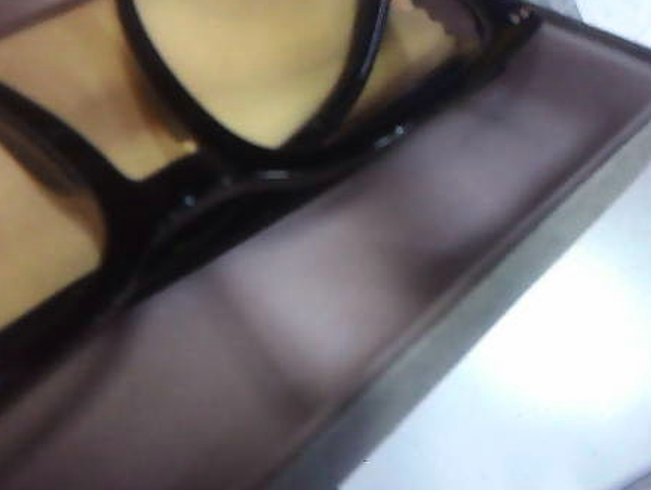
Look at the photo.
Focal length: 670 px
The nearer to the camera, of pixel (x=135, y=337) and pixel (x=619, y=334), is pixel (x=135, y=337).
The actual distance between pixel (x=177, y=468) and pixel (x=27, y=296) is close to 3 cm.
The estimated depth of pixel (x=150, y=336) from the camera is 9 cm.
